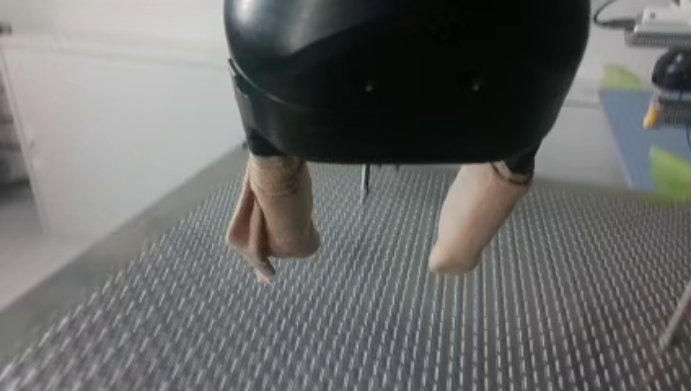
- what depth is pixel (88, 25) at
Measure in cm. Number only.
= 150.8
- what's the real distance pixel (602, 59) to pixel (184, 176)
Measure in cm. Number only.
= 116.2
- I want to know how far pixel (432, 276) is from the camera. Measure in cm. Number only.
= 53.2
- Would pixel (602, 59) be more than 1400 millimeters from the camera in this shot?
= no
